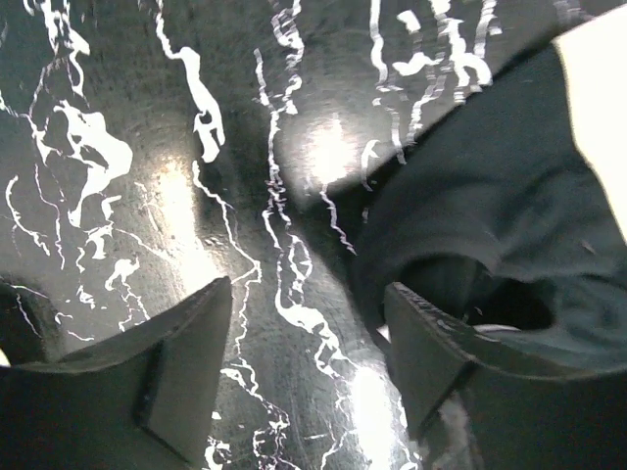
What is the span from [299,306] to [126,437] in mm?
162

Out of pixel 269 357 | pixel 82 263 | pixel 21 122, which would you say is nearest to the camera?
pixel 21 122

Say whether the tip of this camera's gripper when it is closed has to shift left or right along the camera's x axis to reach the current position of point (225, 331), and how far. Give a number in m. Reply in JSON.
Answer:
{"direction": "left", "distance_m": 0.030}

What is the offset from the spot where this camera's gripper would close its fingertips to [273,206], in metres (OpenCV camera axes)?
(-0.020, -0.037, 0.056)

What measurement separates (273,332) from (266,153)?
105 mm

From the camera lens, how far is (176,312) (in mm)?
103

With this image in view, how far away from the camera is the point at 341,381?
9.83 inches

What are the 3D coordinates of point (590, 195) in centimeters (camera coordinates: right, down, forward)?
(16.6, -2.6, 22.7)

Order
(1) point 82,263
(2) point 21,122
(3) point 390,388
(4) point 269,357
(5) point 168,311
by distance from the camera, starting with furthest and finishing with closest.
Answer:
(3) point 390,388, (4) point 269,357, (1) point 82,263, (2) point 21,122, (5) point 168,311

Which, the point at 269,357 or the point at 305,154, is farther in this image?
the point at 269,357

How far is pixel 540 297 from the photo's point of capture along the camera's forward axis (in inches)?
9.06

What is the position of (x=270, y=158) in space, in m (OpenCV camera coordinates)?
(-0.023, -0.041, 0.197)

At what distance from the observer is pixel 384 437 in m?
0.272

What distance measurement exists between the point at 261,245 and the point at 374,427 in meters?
0.159

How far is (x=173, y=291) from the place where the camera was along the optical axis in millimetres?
209

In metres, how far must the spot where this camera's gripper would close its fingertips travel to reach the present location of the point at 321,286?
0.077

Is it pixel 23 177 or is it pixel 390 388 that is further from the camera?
pixel 390 388

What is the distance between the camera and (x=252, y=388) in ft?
0.783

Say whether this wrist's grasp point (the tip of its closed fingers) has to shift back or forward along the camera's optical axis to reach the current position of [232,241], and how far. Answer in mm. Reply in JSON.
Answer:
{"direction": "forward", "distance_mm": 57}

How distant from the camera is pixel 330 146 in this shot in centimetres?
20.0

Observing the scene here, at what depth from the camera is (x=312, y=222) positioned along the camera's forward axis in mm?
212

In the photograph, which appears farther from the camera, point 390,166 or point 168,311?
point 390,166

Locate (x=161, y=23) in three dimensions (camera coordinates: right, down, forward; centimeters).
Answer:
(-6.9, -9.6, 17.0)

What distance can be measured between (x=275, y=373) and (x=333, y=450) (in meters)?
0.081

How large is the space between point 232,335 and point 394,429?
0.140 m

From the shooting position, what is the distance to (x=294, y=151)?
0.198m

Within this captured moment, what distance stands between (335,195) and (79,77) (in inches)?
5.23
